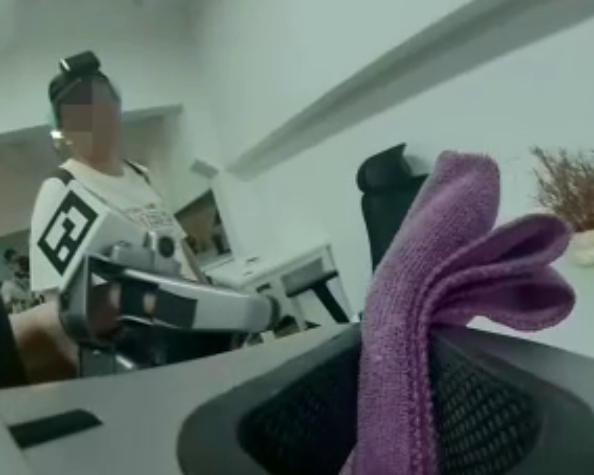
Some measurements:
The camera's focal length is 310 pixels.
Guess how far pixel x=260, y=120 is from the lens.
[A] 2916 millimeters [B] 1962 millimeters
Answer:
B
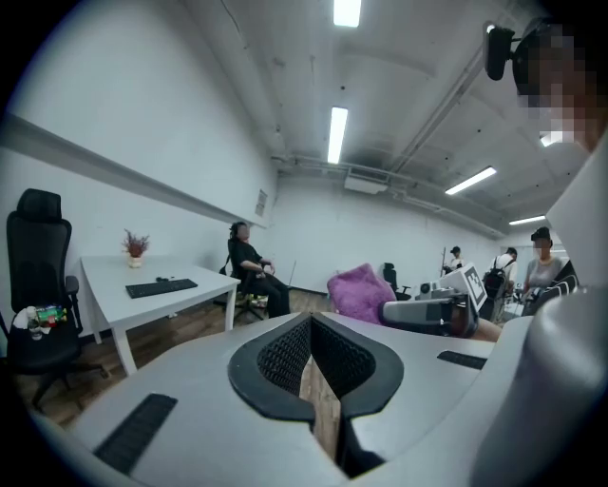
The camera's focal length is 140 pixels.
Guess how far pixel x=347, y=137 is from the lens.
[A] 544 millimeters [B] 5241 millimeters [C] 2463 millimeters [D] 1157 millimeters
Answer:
C
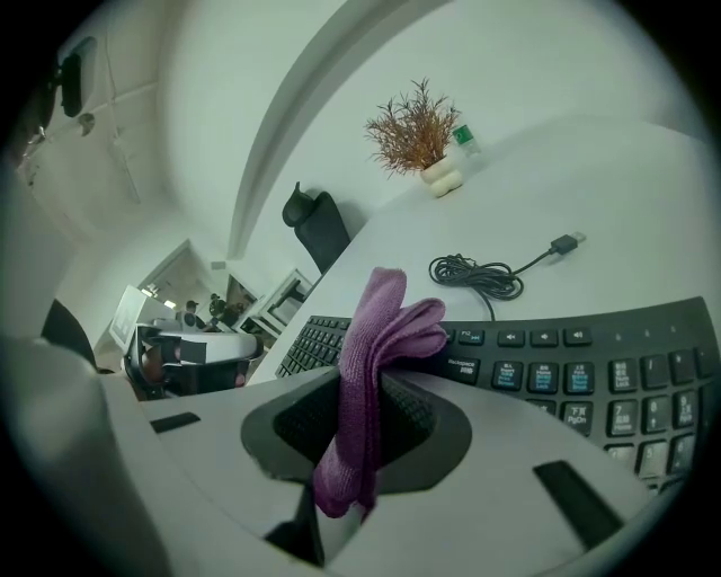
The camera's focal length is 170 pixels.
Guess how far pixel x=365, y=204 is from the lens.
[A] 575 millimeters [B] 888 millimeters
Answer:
B
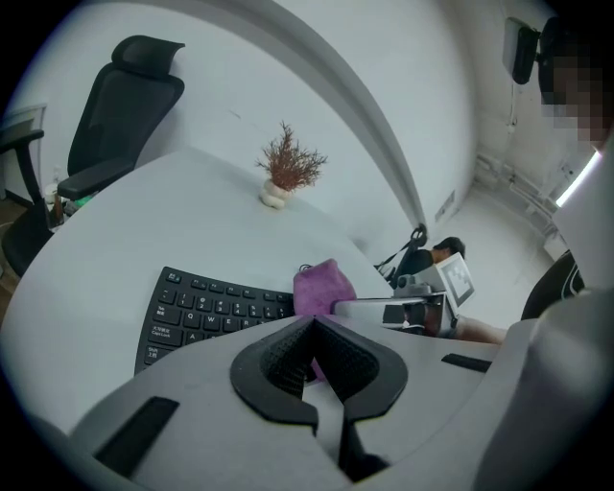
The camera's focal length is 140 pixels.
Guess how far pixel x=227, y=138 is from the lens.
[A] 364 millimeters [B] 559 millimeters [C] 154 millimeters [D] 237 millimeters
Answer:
B
